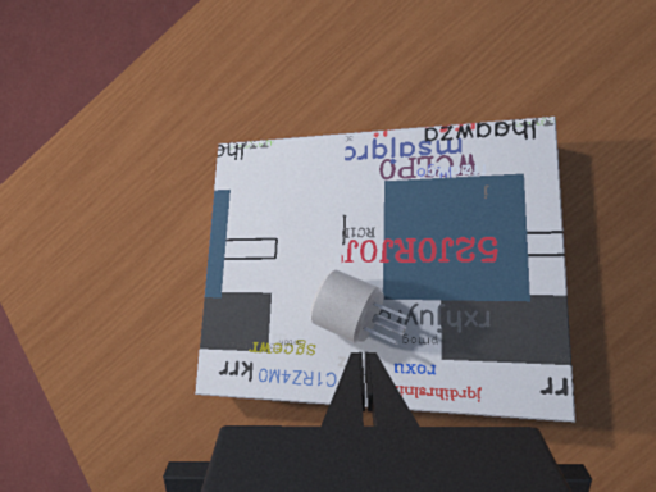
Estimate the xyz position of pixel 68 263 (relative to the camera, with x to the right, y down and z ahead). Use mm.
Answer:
(-197, 13, 361)

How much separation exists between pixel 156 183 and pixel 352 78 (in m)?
0.163

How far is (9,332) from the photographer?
1.212 metres

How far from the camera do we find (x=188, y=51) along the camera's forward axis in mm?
374

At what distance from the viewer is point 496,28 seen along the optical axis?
1.020 ft

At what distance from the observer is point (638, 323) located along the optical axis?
25.4cm

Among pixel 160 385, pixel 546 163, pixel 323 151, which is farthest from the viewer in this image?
pixel 160 385

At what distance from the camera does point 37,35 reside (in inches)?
55.74

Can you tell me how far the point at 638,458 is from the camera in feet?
0.793

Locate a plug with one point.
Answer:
(351, 308)

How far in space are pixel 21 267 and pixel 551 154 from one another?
15.11 inches

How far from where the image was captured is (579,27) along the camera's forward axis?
0.973 ft

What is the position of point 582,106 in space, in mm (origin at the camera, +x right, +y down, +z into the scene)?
(153, -84, 286)

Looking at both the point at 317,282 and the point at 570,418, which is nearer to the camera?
the point at 570,418

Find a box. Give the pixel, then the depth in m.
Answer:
[405,235], 0.260 m

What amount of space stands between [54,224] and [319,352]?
250mm

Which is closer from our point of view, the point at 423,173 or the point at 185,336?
the point at 423,173

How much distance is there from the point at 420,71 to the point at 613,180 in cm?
13.7

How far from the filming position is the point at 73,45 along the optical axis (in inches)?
53.85
